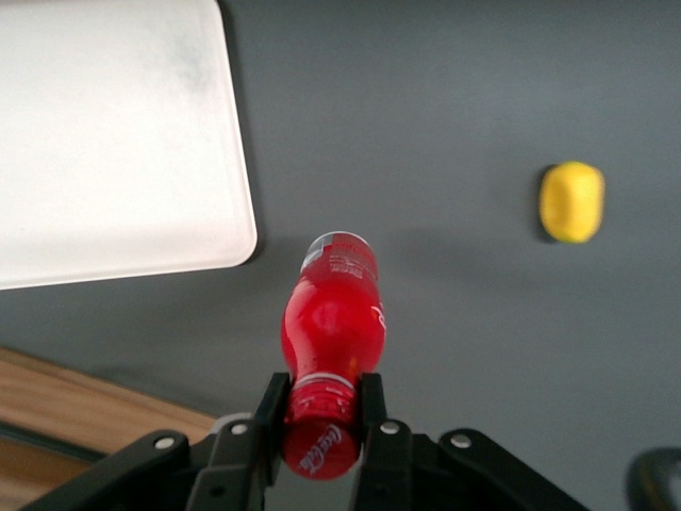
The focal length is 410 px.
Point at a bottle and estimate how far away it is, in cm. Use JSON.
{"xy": [332, 322], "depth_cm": 17.3}
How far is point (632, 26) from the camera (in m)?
0.38
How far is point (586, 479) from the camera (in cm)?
54.4
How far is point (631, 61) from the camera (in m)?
0.39
